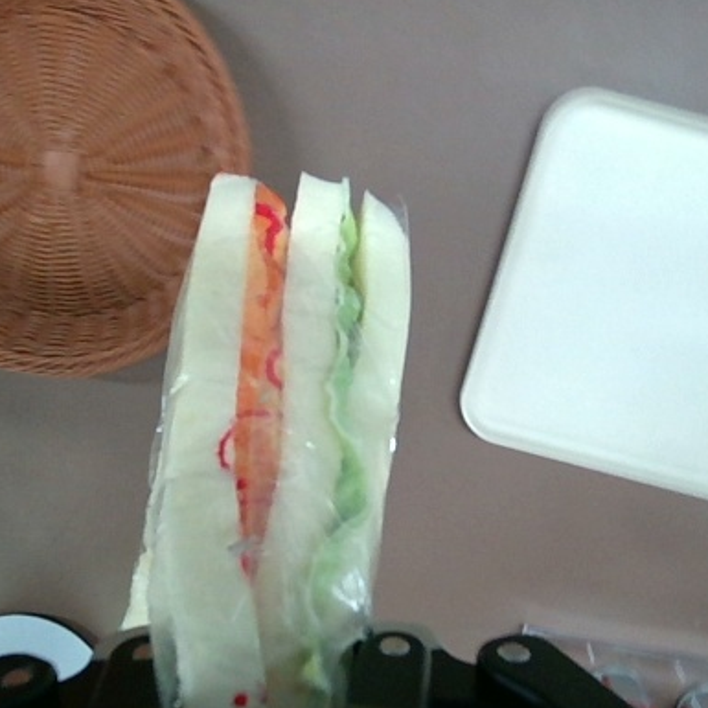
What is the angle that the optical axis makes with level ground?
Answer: Around 74 deg.
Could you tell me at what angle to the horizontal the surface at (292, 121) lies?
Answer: Around 0 deg.
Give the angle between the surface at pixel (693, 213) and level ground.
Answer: Around 1 deg.
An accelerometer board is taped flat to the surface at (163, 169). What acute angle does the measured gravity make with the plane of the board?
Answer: Around 89 deg.
